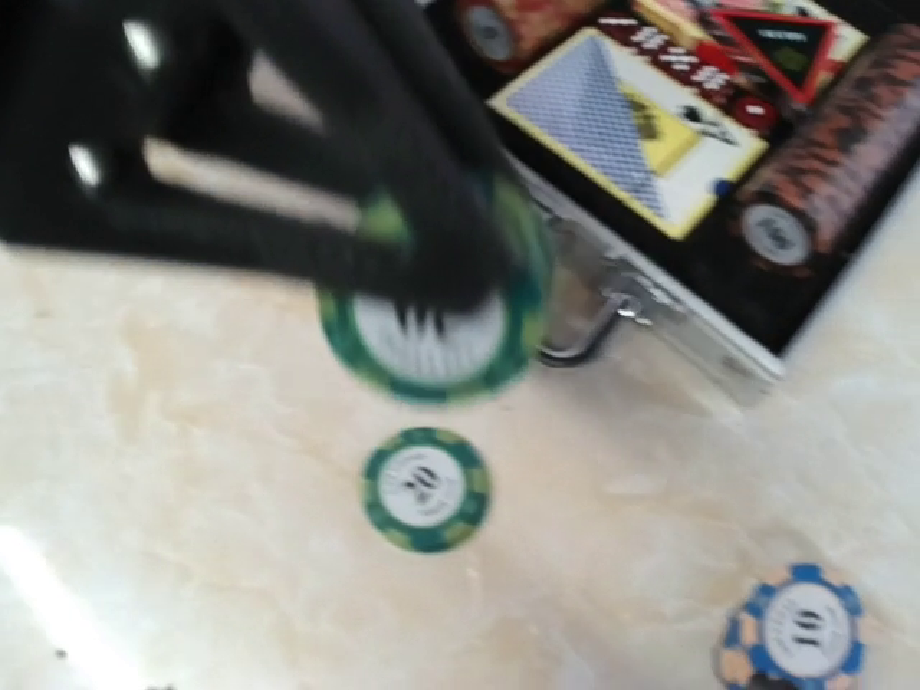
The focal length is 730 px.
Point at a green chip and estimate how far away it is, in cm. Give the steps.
Location: (426, 477)
Edges: (382, 445), (470, 534)
Size in the image = sqrt((470 - 382)**2 + (534 - 445)**2) = 125 px
Real size ~ 4.1 cm
Distance = focal length * real size / size in the image = 730 * 4.1 / 125 = 23.9 cm
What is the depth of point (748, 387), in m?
0.240
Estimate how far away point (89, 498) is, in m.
0.235
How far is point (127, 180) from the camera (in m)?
0.101
